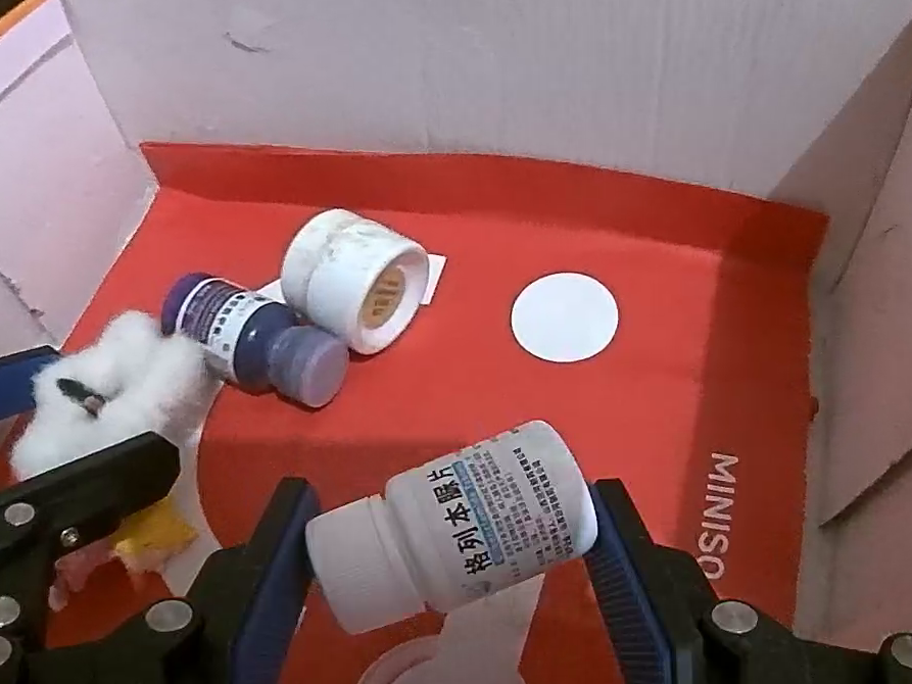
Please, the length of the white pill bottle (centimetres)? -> 4.7
